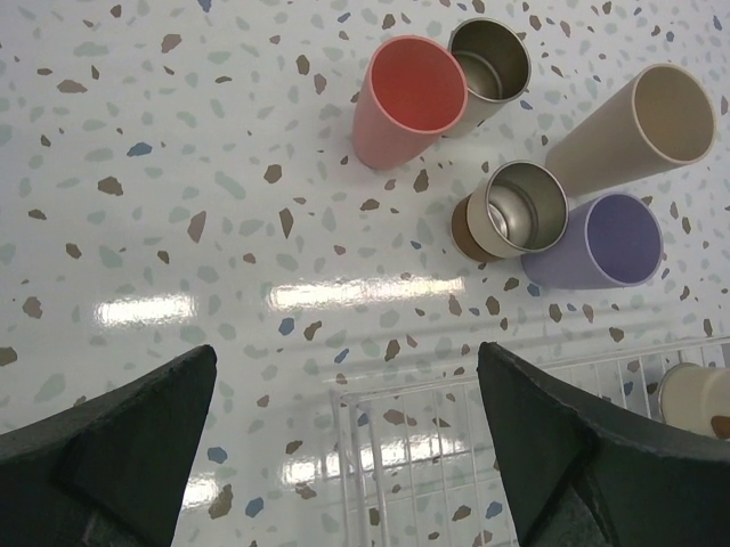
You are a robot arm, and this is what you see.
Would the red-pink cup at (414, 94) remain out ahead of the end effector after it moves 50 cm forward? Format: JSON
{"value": false}
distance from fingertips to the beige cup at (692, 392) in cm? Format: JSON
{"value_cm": 37.9}
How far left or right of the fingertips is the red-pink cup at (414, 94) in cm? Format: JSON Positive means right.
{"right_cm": 4.6}
